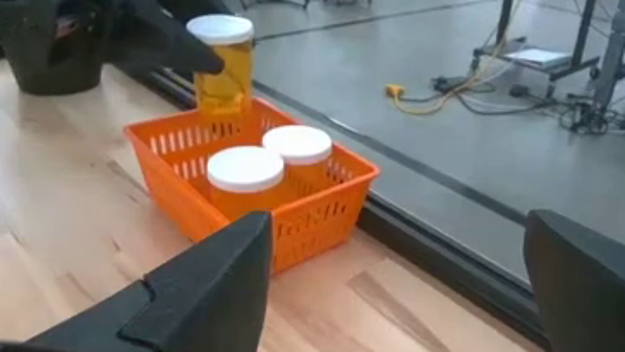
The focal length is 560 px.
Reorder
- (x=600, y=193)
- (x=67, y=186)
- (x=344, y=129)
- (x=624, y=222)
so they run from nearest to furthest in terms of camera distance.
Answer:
(x=67, y=186), (x=624, y=222), (x=600, y=193), (x=344, y=129)

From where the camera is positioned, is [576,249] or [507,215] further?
[507,215]

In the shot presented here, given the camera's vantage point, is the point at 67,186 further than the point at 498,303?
Yes

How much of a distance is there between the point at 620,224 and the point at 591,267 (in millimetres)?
2119

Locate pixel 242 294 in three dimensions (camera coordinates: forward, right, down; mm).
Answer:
(87, -10, 18)

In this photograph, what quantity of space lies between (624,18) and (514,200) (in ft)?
3.882

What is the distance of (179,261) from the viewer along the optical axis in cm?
8.3

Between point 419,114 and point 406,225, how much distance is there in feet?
7.909

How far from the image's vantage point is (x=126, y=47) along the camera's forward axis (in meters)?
0.370

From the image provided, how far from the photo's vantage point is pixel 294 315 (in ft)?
1.076

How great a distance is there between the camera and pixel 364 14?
14.139 feet

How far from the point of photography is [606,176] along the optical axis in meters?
2.216

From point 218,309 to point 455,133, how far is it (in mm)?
2560

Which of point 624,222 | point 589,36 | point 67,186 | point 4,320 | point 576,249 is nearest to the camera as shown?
point 576,249

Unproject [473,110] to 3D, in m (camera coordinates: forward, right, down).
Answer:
(2.767, 0.815, -0.332)

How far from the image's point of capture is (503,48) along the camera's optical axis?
10.777 ft

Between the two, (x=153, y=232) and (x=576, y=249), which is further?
(x=153, y=232)

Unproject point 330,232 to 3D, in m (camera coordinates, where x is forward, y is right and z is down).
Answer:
(0.365, 0.012, 0.036)

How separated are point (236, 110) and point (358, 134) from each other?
2.076 metres

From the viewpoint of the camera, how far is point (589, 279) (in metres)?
0.081

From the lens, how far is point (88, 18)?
0.348m

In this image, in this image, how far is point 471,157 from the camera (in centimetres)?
233.5

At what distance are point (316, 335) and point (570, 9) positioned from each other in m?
3.670
